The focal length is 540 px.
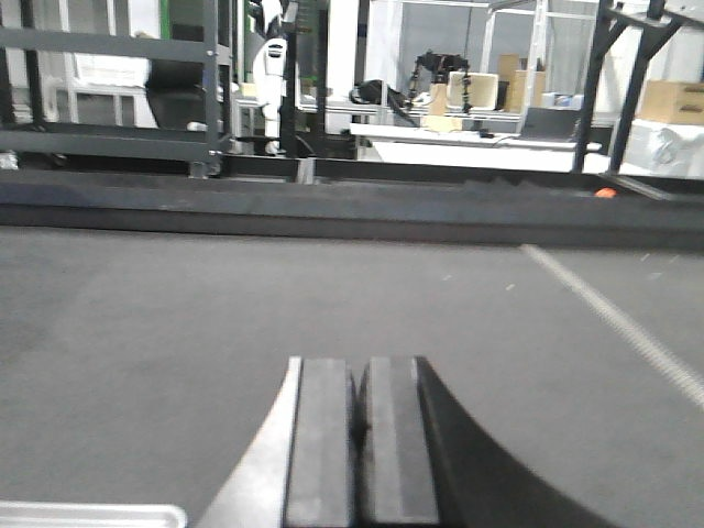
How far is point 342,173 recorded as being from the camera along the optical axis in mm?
1725

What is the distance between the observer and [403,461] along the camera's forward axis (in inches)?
3.32

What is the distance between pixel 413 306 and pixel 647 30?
1313 mm

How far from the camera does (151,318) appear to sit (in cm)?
64.8

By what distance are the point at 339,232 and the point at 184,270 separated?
282mm

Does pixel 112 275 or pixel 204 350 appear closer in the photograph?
pixel 204 350

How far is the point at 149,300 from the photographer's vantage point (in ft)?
2.279

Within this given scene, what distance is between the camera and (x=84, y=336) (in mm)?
601

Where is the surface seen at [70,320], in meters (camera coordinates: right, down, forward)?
(-0.325, 0.088, 0.633)

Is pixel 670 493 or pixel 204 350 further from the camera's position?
pixel 204 350

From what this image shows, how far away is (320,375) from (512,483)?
43 millimetres

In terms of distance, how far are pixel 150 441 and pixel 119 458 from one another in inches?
1.04

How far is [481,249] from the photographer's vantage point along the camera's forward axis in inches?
37.14

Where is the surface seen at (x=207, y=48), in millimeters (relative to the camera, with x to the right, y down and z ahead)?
(-378, -521, 1438)

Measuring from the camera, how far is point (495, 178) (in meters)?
1.754

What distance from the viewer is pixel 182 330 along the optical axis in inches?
24.69

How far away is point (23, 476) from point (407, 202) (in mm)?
687

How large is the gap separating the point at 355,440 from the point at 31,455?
0.438 m

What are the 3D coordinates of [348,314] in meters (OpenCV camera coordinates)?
(-0.003, 0.088, 0.688)

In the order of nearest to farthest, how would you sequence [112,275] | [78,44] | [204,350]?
[204,350]
[112,275]
[78,44]

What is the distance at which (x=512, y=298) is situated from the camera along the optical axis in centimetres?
75.7

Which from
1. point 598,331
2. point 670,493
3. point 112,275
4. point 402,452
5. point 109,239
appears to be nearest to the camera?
point 402,452

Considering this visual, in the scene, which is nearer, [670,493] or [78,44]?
[670,493]
